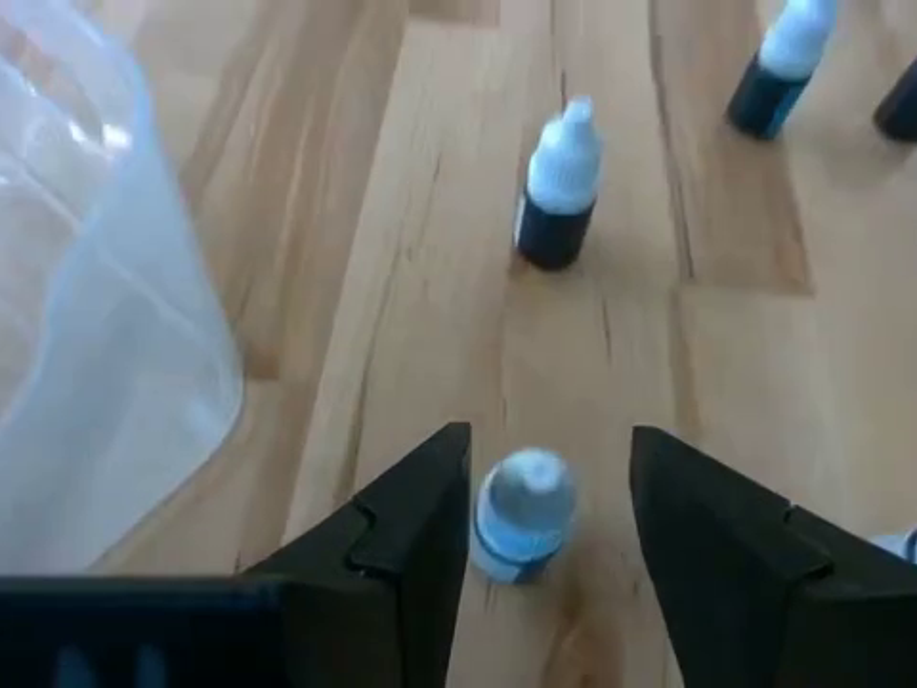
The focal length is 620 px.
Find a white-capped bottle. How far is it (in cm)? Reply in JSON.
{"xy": [788, 58], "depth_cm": 18.8}
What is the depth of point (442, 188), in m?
0.188
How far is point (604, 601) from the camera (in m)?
0.136
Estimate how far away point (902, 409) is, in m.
0.166
